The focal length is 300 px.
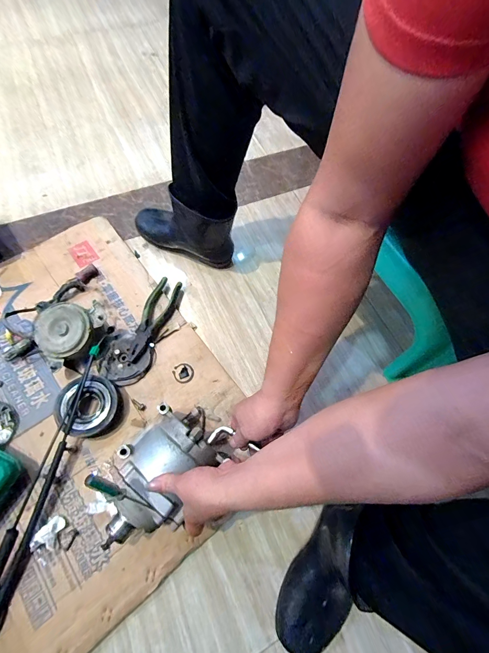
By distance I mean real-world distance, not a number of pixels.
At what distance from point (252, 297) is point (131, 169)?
1.673ft

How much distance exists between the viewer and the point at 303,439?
29.8 centimetres

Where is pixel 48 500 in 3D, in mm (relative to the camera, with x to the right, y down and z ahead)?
(-321, 285, 494)

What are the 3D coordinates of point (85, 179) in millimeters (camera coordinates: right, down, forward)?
(-420, -388, 794)

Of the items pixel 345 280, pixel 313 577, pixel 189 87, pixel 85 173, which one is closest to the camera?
pixel 345 280

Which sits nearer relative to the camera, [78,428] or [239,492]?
[239,492]

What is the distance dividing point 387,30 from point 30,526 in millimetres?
698

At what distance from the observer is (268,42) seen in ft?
1.164

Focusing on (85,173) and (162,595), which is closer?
(162,595)

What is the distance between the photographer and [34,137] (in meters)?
0.858

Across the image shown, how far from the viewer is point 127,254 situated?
67.7 centimetres

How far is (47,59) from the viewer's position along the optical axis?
1007 mm

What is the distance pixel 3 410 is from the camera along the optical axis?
21.18 inches

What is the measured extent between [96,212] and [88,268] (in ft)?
0.624

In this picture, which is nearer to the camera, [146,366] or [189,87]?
[189,87]

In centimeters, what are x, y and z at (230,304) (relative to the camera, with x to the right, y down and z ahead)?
(-3.1, -4.9, 67.5)

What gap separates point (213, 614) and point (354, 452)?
0.421 m

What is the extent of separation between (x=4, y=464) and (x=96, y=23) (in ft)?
4.700

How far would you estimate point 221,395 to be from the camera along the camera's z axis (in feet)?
1.906

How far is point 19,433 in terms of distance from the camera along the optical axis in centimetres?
53.1

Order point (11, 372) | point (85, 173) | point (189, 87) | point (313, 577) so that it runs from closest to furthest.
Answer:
point (189, 87) < point (313, 577) < point (11, 372) < point (85, 173)

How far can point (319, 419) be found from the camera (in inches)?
11.85

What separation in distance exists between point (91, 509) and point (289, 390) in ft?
1.267
